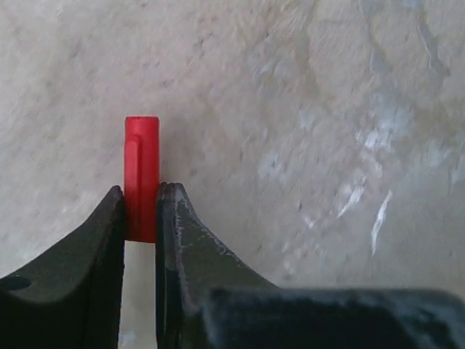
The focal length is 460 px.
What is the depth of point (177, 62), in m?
0.165
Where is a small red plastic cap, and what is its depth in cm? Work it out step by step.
Pixel: (142, 157)
Endpoints: (142, 115), (142, 241)
Apparent span = 241 - 115 = 126 px
Physical span ≈ 3.8 cm
Distance = focal length * physical span / apparent span = 460 * 3.8 / 126 = 13.9 cm
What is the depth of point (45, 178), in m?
0.166
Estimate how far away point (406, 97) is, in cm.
16.1
